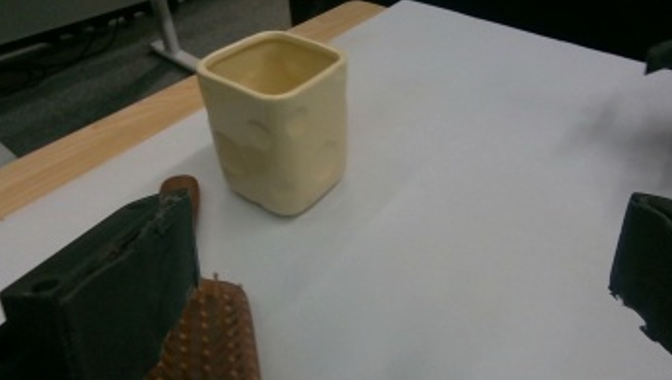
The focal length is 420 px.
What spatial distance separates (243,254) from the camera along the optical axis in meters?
0.305

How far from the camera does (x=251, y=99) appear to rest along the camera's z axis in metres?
0.261

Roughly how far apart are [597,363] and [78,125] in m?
1.646

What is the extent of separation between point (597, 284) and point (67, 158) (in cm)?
47.3

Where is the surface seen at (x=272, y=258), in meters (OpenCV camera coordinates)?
(-0.044, 0.049, 0.303)

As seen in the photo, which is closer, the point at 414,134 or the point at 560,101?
the point at 414,134

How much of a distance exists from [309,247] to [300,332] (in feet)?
0.218

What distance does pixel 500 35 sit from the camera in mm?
576

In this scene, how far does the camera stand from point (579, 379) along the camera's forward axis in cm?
23.5

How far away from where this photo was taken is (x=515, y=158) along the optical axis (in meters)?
0.382

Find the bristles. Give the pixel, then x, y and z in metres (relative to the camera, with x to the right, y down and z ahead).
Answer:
[201,365], at (-0.070, 0.091, 0.223)

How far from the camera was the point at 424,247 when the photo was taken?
30.7cm

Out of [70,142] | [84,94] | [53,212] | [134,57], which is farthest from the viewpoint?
[134,57]

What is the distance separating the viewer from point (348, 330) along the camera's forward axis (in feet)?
0.857

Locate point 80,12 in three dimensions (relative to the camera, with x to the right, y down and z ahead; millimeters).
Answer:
(-908, -635, 1552)

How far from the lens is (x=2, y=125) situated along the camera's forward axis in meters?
1.482

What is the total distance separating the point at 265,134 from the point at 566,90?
37.7 centimetres

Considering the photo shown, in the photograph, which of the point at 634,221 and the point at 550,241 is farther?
the point at 550,241
